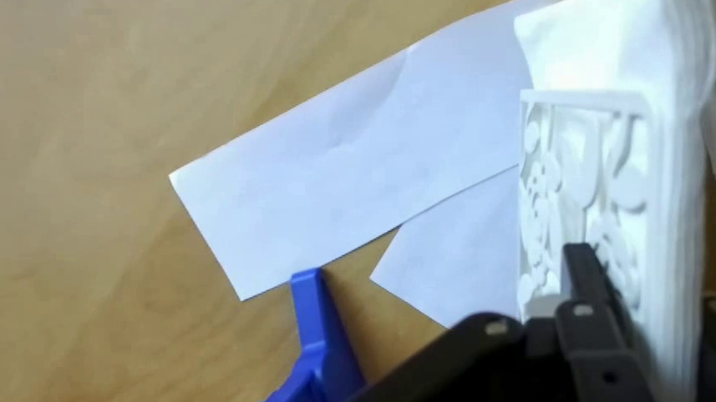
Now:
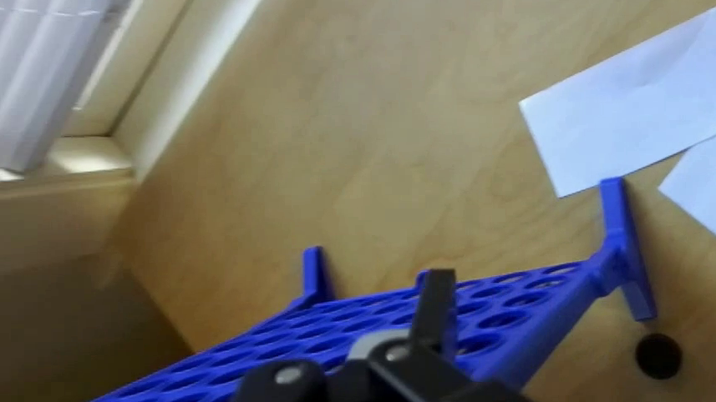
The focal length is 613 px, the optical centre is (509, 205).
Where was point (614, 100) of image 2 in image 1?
[299, 166]
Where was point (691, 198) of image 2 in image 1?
[411, 287]
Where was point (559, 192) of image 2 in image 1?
[240, 294]
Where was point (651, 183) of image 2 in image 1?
[360, 270]
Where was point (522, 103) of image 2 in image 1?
[174, 176]
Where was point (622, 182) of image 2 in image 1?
[321, 274]
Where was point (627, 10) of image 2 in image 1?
[300, 46]
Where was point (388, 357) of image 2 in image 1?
on the gripper
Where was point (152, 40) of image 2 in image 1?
out of view
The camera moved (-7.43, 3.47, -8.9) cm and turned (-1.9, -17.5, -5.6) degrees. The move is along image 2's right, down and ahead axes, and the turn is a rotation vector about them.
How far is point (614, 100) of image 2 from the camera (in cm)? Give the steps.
Same point in image 1: (299, 166)
Lens distortion: small
Without the rotation = (299, 166) rotated by (1.9, 17.5, 5.6) degrees = (499, 138)
Disparity in x = 499 - 614 = -115 px
Pixels from centre = 499 - 509 = -10 px
Depth = (focal length * move right - pixels from centre * move ahead) / disparity = (613 * (-7.43) - (-10) * (-8.9)) / (-115) = (-4554.59 - 89) / (-115) = -4643.59 / (-115) = 40.4 cm
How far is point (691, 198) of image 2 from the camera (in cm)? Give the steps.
Same point in image 1: (411, 287)
Lens distortion: small
Without the rotation = (411, 287) rotated by (1.9, 17.5, 5.6) degrees = (593, 265)
Disparity in x = 593 - 691 = -98 px
Pixels from centre = 593 - 509 = 84 px
Depth = (focal length * move right - pixels from centre * move ahead) / disparity = (613 * (-7.43) - 84 * (-8.9)) / (-98) = (-4554.59 - (-747.6)) / (-98) = -3806.99 / (-98) = 38.8 cm
